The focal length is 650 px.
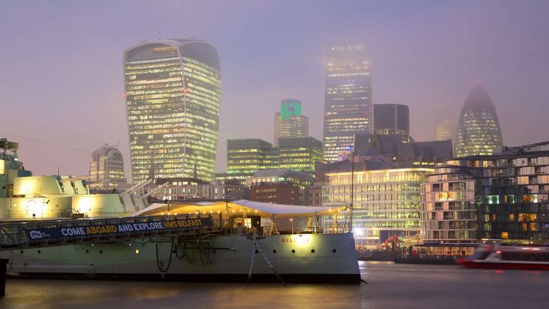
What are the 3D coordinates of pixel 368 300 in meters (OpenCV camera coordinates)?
(6.46, 10.03, 44.72)

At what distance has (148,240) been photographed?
5469cm

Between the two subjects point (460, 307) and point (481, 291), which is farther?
point (481, 291)

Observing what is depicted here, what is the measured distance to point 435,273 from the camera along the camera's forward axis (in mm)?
78000

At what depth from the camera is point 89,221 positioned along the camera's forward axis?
4706 centimetres

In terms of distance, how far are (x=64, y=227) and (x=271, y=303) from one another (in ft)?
48.5

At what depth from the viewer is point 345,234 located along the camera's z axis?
2018 inches

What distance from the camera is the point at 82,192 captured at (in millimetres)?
64312

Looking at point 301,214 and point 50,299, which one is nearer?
point 50,299

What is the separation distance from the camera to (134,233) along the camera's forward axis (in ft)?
159

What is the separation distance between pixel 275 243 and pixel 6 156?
2880 centimetres

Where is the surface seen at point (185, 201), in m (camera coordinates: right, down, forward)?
(-8.51, 4.55, 62.47)

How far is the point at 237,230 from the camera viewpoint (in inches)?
2167

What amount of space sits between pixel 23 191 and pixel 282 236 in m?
25.6

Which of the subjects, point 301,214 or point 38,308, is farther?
point 301,214

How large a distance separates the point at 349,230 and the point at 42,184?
2865cm

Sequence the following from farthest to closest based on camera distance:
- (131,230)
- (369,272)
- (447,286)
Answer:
1. (369,272)
2. (447,286)
3. (131,230)

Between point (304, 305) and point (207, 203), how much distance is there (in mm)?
20307

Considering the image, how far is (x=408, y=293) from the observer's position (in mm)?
50750

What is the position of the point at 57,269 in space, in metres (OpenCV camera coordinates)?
(-19.01, 10.01, 56.94)

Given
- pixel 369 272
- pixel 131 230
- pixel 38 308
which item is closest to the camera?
pixel 38 308

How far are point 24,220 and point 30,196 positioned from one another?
2.76 m

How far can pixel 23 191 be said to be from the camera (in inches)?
2386
